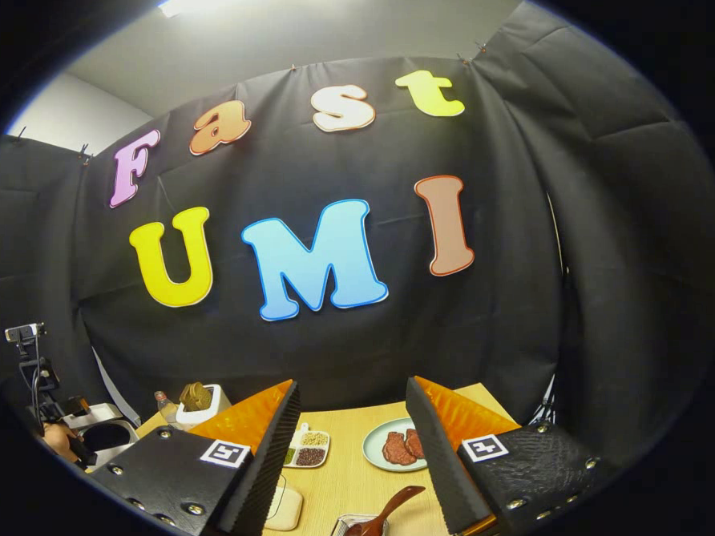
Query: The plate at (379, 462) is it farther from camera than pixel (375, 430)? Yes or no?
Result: No
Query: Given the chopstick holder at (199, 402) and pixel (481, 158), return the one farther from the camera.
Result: Pixel (481, 158)
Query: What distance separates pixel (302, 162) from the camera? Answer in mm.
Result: 660 millimetres
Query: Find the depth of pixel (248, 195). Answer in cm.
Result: 64.8 centimetres
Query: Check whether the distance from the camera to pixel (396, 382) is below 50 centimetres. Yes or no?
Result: No
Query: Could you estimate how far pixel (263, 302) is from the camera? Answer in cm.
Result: 64.9 centimetres
